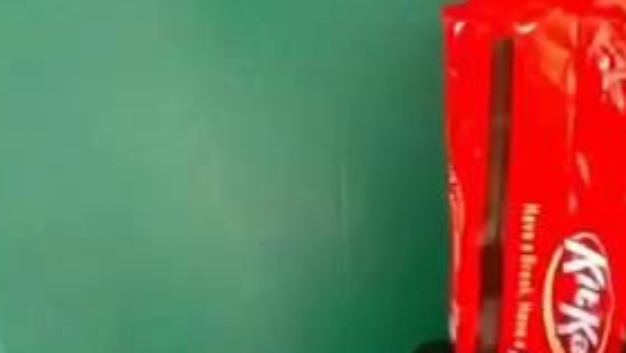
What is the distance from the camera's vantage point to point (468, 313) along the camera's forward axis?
88 millimetres

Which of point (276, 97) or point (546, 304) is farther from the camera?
point (276, 97)

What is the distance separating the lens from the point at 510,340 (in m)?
0.085

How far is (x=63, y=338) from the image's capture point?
0.381ft

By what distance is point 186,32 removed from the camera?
0.114 metres

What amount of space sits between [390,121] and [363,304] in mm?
28

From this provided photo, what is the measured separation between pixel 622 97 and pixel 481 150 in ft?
0.059

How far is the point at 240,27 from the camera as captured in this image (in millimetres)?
113

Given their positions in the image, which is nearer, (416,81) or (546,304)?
(546,304)

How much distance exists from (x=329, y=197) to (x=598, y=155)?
0.042 m

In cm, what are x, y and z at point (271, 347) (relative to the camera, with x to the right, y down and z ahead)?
(-0.6, 2.6, 11.1)

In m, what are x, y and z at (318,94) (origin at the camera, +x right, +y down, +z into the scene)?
(0.001, -0.012, 0.111)

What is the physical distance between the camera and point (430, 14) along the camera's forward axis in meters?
0.108

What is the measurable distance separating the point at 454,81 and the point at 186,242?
49 millimetres

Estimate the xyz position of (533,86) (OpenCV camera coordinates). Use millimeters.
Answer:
(26, -11, 82)

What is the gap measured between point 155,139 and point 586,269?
0.215ft

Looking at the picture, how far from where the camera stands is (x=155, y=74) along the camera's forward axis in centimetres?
11.4

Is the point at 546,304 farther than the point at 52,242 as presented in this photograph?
No

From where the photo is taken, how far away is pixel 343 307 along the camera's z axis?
0.109 meters

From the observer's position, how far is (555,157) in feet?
0.272

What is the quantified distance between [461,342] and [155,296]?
0.161 feet
